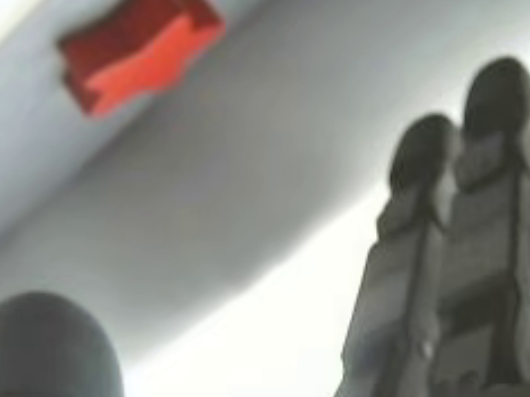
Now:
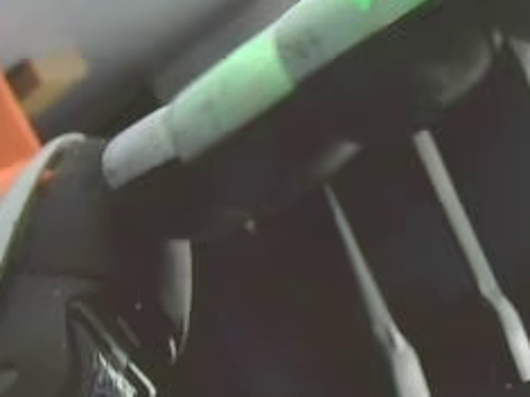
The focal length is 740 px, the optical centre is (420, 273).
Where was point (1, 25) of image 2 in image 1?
out of view
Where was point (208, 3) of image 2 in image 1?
out of view
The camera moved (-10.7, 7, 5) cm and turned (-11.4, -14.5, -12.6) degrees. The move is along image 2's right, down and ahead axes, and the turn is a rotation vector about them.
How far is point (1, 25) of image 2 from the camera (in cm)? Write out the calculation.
Match in image 1: out of view, so can't triangulate
Depth by eye ~ 34.0 cm
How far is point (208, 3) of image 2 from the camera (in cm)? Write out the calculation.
Match in image 1: out of view, so can't triangulate
Depth by eye ~ 45.1 cm
